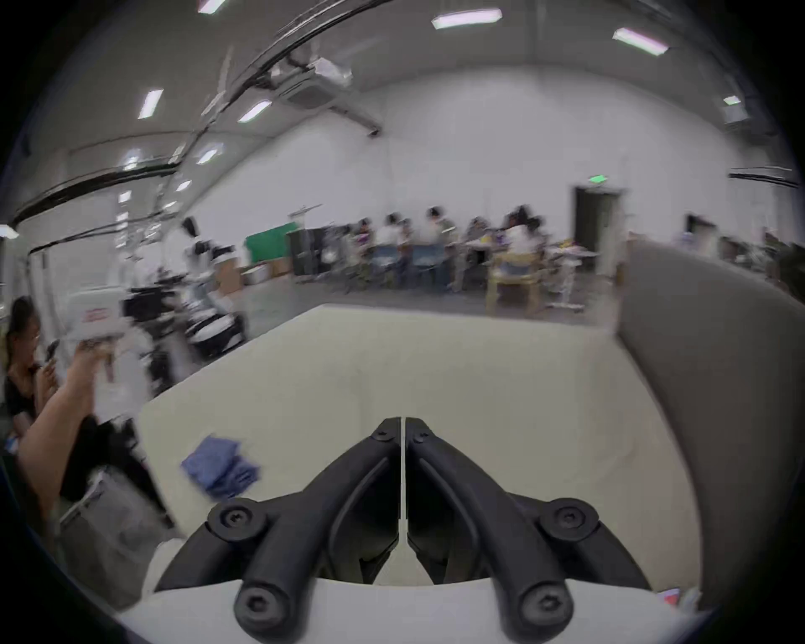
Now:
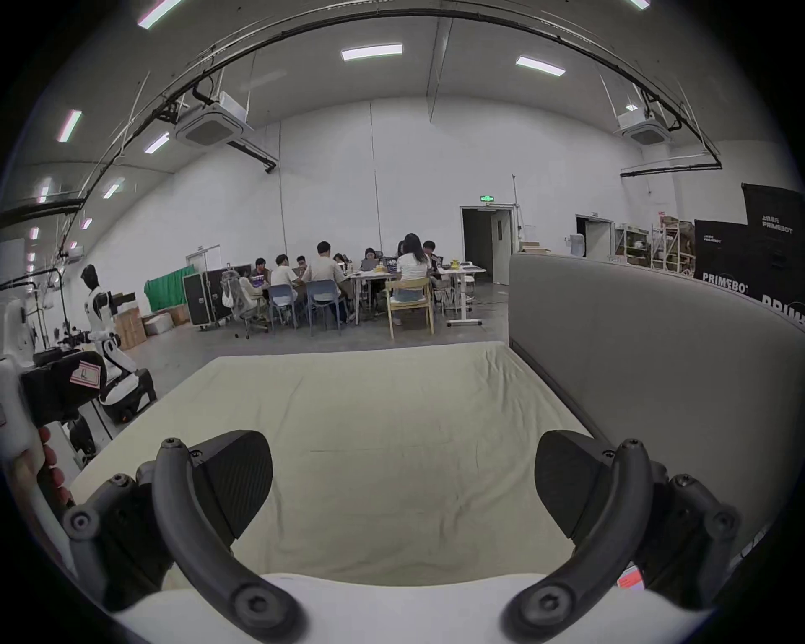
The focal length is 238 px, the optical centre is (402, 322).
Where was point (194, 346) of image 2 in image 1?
[291, 296]
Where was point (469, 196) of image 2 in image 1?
[577, 174]
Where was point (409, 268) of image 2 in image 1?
[518, 241]
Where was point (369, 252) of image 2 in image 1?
[476, 221]
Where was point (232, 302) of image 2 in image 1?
[333, 258]
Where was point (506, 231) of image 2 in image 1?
[612, 217]
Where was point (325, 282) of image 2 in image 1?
[429, 247]
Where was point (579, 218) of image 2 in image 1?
[689, 215]
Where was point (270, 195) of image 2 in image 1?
[374, 159]
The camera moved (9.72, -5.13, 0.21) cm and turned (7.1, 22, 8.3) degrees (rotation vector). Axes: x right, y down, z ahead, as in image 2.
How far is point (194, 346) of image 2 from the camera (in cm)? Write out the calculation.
Same point in image 1: (291, 296)
Lens distortion: too large to triangulate
Depth by eye ≈ 333.5 cm
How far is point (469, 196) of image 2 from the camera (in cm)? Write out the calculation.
Same point in image 1: (577, 174)
Lens distortion: too large to triangulate
Depth by eye ≈ 545.1 cm
